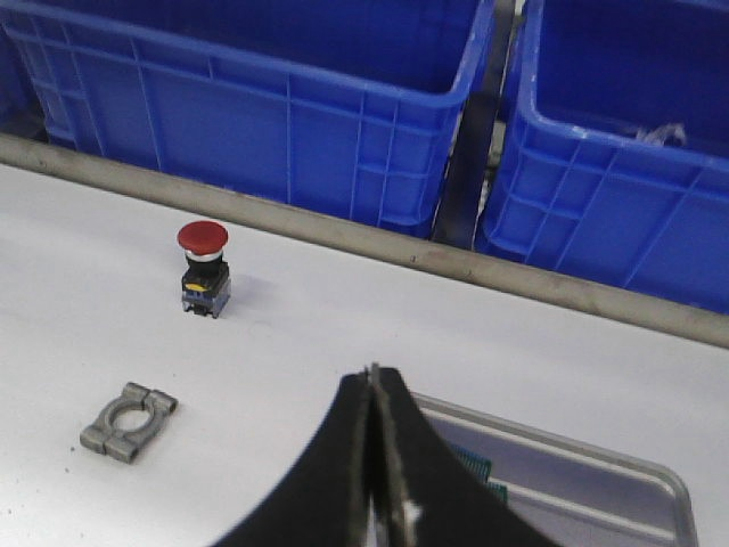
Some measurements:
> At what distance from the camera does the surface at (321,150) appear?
20.1 in
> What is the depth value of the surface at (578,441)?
16.6 in
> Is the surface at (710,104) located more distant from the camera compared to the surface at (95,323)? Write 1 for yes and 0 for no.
1
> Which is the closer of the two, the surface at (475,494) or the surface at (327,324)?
the surface at (475,494)
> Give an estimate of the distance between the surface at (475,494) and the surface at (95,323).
17.8 in
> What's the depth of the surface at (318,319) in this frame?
19.5 in
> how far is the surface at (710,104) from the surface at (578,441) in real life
20.2 in
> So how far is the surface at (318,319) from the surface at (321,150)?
6.0 in
